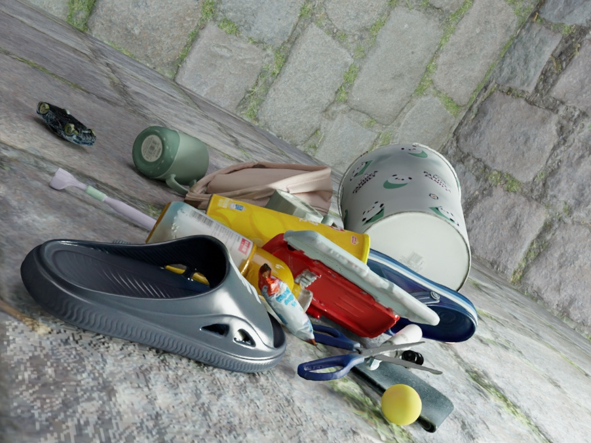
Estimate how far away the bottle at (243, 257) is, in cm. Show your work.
Edge pixels: (155, 222), (312, 293)
Actual span parallel to the image plane ≈ 19.0 cm
Span in the image = √((312 − 155)² + (293 − 222)²) = 172 px
Focal length ≈ 600 px
Depth = focal length × actual span / span in the image = 600 × 19.0 / 172 = 66.3 cm
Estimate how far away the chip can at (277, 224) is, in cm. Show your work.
Edge pixels: (206, 211), (367, 255)
Actual span parallel to the image plane ≈ 21.7 cm
Span in the image = √((367 − 206)² + (255 − 211)²) = 167 px
Depth = focal length × actual span / span in the image = 600 × 21.7 / 167 = 78.0 cm
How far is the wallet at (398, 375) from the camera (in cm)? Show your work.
Edge pixels: (367, 359), (444, 420)
Actual span parallel to the image plane ≈ 11.3 cm
Span in the image = √((444 − 367)² + (420 − 359)²) = 98 px
Depth = focal length × actual span / span in the image = 600 × 11.3 / 98 = 69.2 cm
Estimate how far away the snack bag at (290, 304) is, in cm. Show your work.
Edge pixels: (259, 268), (315, 344)
Actual span parallel to the image plane ≈ 9.5 cm
Span in the image = √((315 − 259)² + (344 − 268)²) = 94 px
Depth = focal length × actual span / span in the image = 600 × 9.5 / 94 = 60.6 cm
